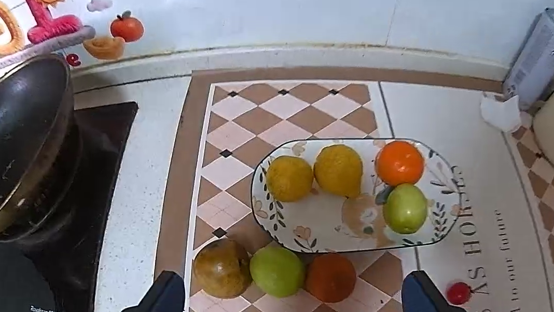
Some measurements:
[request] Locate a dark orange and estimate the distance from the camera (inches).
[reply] (331,277), 12.6 in
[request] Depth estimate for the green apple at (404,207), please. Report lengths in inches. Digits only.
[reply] 13.6
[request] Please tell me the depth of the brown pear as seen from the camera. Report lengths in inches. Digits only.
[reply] 12.5
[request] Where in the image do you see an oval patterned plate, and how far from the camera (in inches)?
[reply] (320,236), 15.1 in
